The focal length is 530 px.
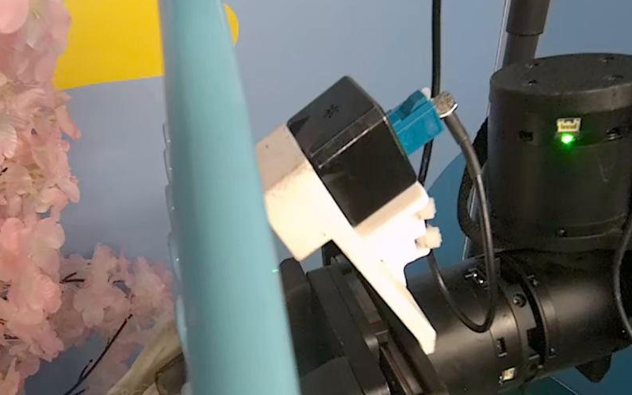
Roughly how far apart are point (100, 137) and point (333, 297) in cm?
39.6

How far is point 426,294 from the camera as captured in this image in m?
0.205

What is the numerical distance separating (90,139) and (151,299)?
15.8cm

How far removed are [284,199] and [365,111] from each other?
3.3 cm

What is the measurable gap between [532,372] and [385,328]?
62 mm

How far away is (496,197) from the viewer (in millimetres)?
232

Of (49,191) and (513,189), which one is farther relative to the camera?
(49,191)

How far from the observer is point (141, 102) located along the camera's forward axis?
53.3 centimetres

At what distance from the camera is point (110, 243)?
0.562 meters

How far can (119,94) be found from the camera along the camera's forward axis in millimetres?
516

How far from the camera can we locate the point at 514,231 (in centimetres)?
22.4

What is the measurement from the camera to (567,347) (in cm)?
20.8

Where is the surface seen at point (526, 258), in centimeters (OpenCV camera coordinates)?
(8.5, 2.4, 21.8)

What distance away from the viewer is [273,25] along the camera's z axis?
0.599 metres

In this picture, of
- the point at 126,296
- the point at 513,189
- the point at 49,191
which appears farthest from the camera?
the point at 126,296

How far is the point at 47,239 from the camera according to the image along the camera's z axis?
0.366m

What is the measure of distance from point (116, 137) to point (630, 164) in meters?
0.457

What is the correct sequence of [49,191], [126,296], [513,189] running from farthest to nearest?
1. [126,296]
2. [49,191]
3. [513,189]

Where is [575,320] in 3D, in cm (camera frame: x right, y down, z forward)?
(10.0, 4.6, 20.8)

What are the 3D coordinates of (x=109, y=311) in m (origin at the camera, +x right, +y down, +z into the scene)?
(-0.202, 0.105, 0.503)

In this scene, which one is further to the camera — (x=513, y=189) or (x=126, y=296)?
(x=126, y=296)

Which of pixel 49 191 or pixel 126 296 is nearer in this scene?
pixel 49 191

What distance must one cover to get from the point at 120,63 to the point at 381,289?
0.421m
